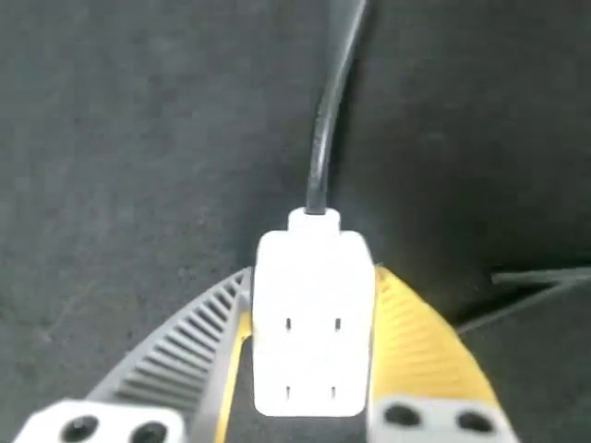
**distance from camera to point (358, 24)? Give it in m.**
about 0.083 m

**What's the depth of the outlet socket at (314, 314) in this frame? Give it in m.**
about 0.093 m

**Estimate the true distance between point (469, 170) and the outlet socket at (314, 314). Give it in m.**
about 0.048 m

